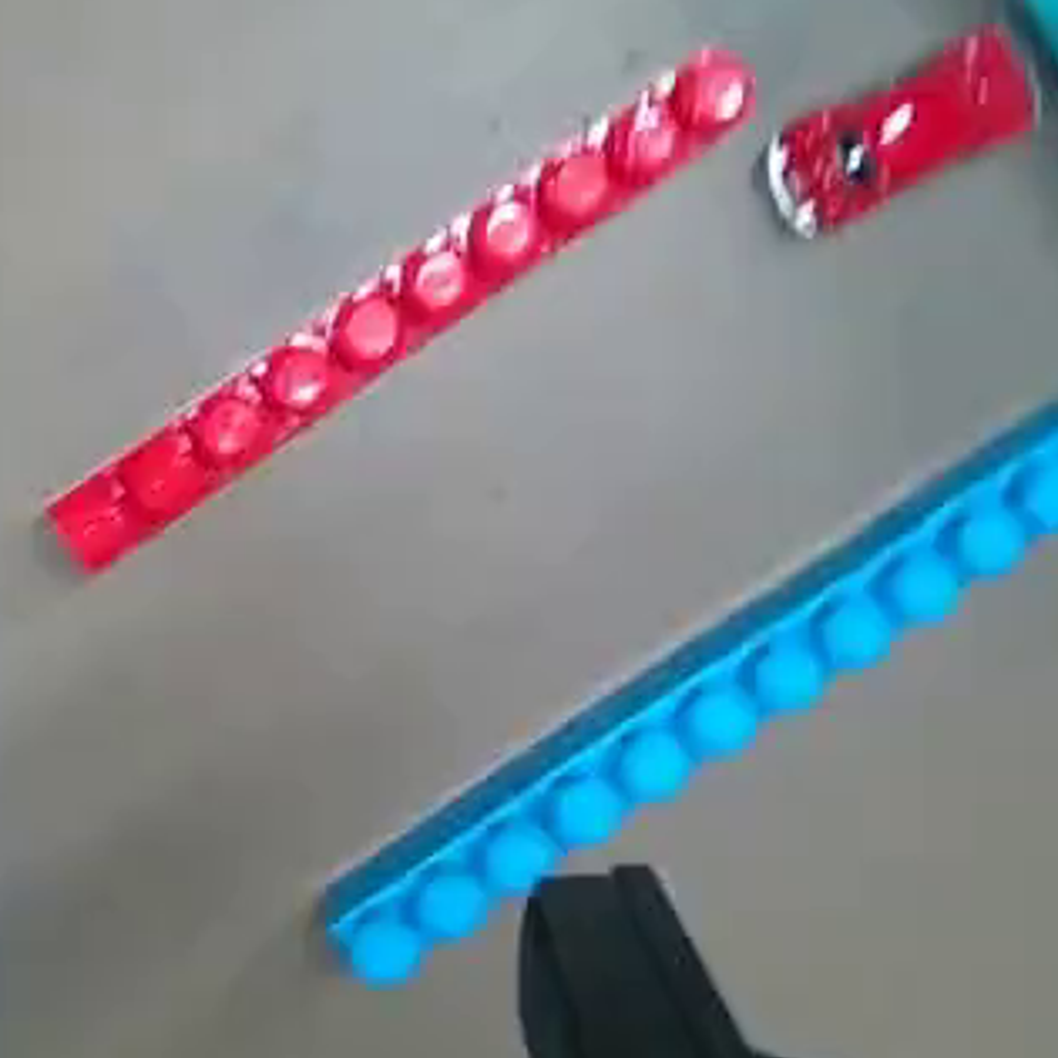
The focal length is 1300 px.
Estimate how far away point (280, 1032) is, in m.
0.549
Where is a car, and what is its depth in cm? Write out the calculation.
Pixel: (905, 129)
Edges: (774, 196), (1025, 68)
Span in pixels = sqrt((1025 - 774)^2 + (196 - 68)^2) = 282 px
Real span: about 10.2 cm
Depth = focal length * real span / span in pixels = 1300 * 10.2 / 282 = 47.0 cm
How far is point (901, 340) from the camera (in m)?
0.528
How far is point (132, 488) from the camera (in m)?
0.480
